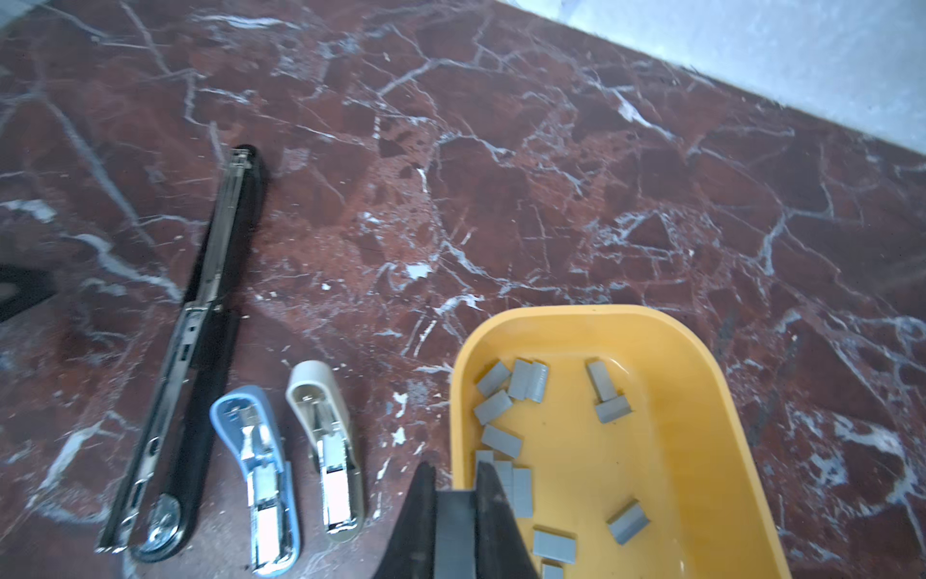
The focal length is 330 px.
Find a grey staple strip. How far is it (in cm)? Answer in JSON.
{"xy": [497, 439], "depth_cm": 22.7}
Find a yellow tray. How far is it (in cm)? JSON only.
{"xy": [670, 457], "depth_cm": 22.5}
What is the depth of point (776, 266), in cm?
30.3
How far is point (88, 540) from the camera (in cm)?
20.6
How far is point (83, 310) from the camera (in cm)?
25.8
